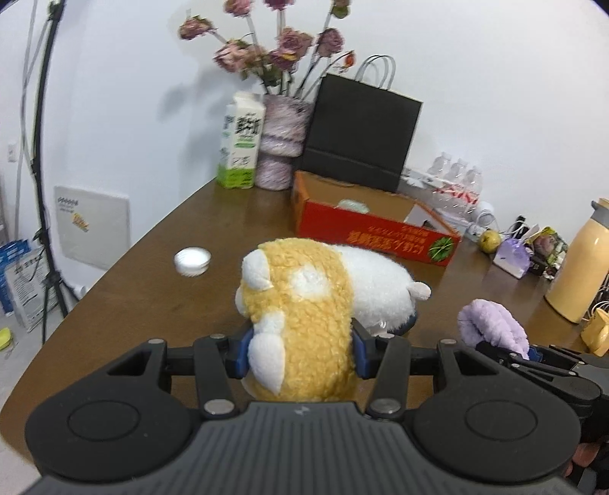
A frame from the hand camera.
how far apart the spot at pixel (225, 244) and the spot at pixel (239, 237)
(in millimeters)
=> 36 millimetres.
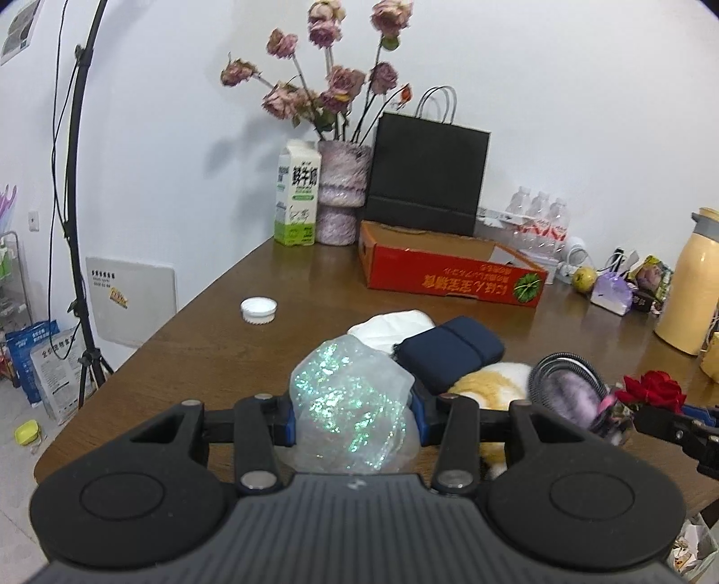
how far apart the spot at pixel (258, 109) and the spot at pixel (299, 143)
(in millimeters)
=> 232 millimetres.
